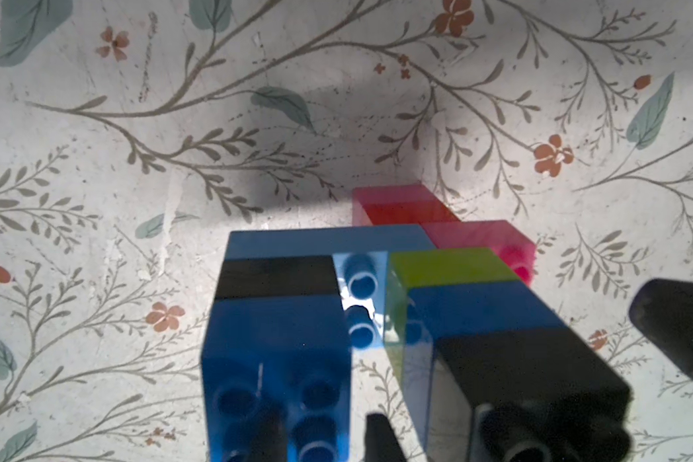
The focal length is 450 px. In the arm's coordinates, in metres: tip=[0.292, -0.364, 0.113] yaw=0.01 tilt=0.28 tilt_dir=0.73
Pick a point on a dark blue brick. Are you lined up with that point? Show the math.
Dark blue brick: pixel (278, 358)
Where the gripper would land: (336, 436)
Error right in the picture ≈ -0.012 m
Error up in the picture ≈ 0.019 m
Picture right, in the arm's axes = (cos(yaw), sin(yaw)) = (cos(0.01), sin(0.01)) = (1.000, 0.010)
Picture up, in the arm's axes = (-sin(yaw), cos(yaw)) = (-0.010, 1.000)
Move = error right * picture right + error up * picture up = -0.012 * (1.000, 0.010) + 0.019 * (-0.010, 1.000) = (-0.012, 0.019) m
Goal = tip + move = (0.292, -0.364) + (-0.012, 0.019) = (0.280, -0.345) m
Length of the move = sqrt((-0.012)^2 + 0.019^2) = 0.022 m
Lined up (within 0.02 m)? 0.022 >= 0.02, so no
